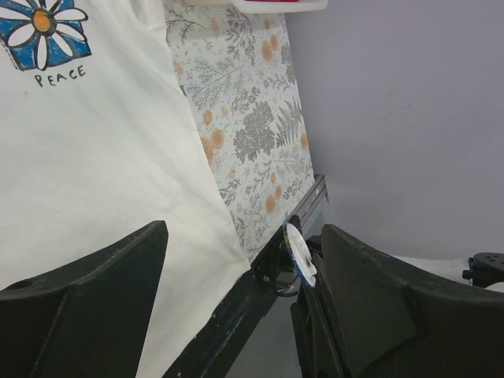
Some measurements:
Are my fingertips within 0.11 meters of the fabric at 102,155?
a. Yes
b. No
b
